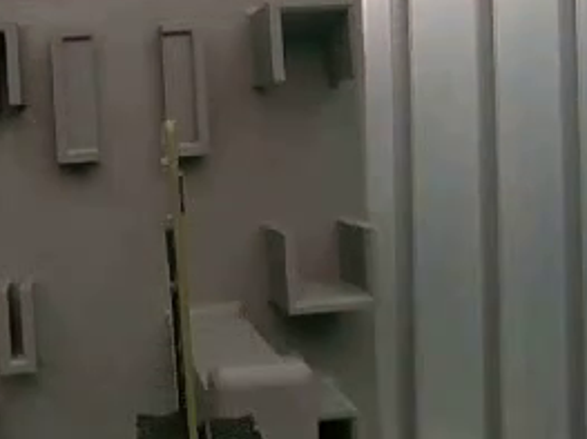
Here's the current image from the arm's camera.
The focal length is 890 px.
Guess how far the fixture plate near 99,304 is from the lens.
38.3 centimeters
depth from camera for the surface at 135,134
37.9 centimeters
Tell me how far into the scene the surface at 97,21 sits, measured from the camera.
37.1 centimeters
